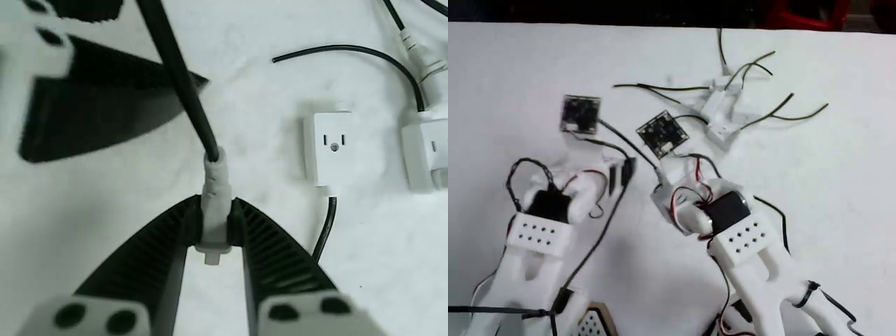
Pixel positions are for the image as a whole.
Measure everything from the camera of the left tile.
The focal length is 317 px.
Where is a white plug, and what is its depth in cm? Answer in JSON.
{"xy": [211, 183], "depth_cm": 12.0}
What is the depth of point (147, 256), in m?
0.097
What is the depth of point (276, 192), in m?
0.221
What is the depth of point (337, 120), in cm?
20.8
